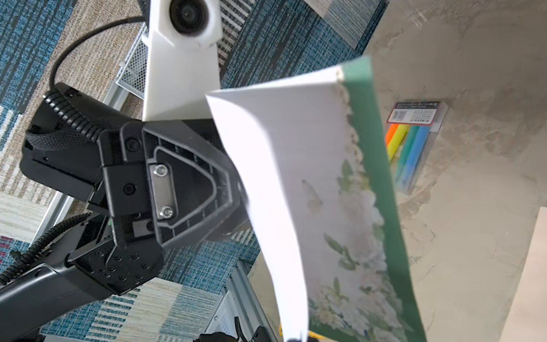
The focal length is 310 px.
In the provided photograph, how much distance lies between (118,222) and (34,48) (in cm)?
53.4

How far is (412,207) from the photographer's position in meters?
0.417

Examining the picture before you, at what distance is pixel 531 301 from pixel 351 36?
64.2 cm

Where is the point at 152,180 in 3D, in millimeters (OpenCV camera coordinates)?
(-64, 5, 176)

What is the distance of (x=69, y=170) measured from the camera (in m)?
0.243

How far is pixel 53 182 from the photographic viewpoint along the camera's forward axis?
25.2cm

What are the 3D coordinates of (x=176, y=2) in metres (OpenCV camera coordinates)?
(-0.052, -0.087, 0.180)

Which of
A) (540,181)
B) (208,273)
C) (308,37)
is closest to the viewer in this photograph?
(540,181)

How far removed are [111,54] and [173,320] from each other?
57.0 cm

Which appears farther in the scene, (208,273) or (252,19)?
(208,273)

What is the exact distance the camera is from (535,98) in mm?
333

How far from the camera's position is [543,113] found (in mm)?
319

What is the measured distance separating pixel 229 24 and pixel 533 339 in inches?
26.20

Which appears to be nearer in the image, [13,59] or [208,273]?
[13,59]

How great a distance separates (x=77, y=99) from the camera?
239 millimetres

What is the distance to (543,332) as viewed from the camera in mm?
247

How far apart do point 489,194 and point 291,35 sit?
521mm

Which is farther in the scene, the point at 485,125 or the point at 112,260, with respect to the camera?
the point at 485,125

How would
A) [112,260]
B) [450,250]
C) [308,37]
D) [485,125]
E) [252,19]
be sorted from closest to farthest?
[112,260] → [450,250] → [485,125] → [252,19] → [308,37]

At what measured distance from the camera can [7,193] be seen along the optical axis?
604 mm

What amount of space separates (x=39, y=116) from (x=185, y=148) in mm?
135

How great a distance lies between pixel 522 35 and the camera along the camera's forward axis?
37.8cm

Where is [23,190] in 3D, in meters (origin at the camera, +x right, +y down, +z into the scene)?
(-0.451, 0.035, 0.610)
